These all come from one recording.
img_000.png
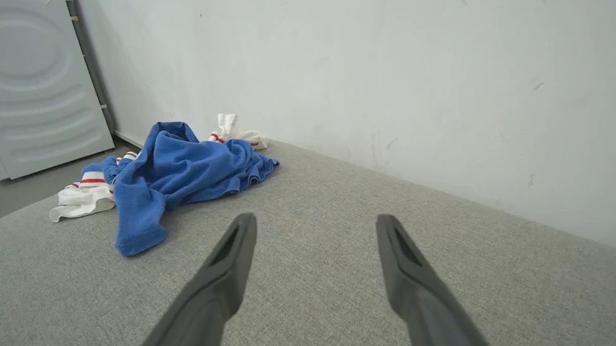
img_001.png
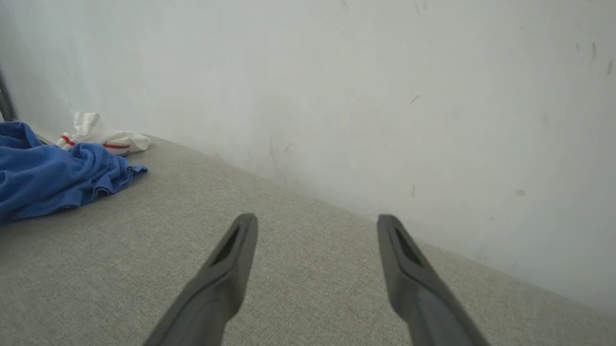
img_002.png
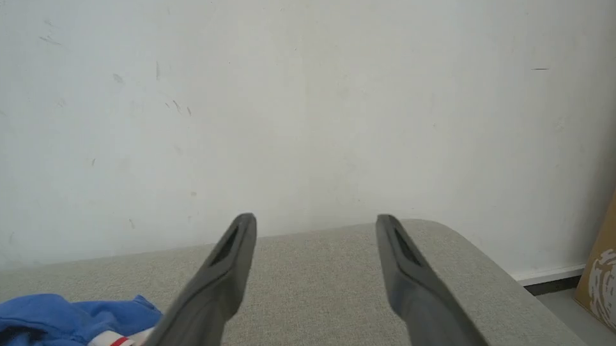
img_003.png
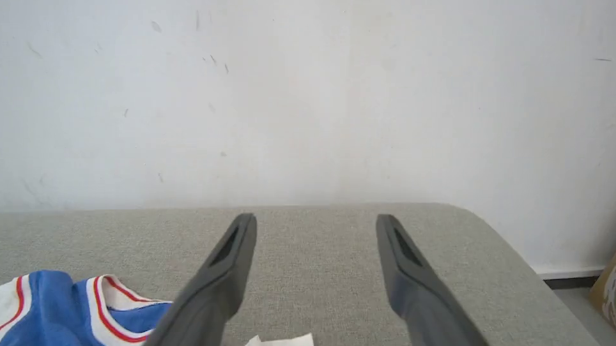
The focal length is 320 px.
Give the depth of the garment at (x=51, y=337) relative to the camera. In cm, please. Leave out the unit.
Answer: 25.8
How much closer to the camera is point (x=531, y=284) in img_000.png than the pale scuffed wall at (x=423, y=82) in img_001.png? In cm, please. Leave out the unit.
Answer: 14.0
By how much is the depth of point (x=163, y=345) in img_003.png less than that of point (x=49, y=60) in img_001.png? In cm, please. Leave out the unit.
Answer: 94.4
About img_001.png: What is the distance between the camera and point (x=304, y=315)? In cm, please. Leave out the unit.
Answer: 23.2
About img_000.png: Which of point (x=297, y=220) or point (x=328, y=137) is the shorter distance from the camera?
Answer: point (x=297, y=220)
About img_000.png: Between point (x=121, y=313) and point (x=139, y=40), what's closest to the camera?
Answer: point (x=121, y=313)
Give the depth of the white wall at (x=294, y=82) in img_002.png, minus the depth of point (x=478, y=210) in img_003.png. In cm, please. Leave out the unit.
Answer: -12.4
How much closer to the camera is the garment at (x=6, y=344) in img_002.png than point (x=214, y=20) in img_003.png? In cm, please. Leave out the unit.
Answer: 28.0
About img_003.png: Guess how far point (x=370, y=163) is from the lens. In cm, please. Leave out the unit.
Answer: 60.4
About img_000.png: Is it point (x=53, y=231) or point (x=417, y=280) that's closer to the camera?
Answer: point (x=417, y=280)
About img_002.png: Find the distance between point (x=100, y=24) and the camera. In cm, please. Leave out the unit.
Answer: 48.2
